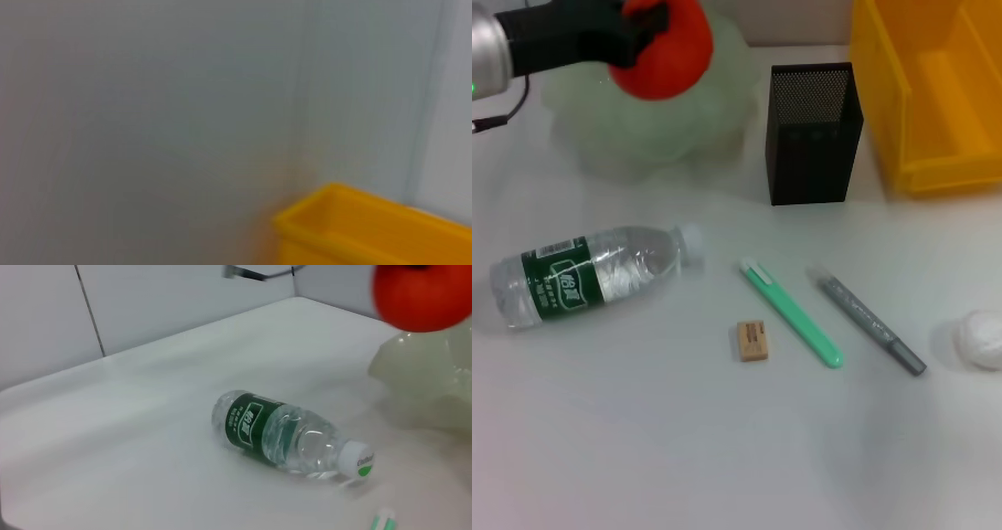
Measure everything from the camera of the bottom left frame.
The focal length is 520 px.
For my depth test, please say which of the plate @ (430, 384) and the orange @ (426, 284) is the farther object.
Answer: plate
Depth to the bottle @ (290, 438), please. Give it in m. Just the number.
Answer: 0.483
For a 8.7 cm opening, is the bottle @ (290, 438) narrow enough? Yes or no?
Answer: yes
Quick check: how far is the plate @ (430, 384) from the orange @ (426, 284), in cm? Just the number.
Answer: 20.6
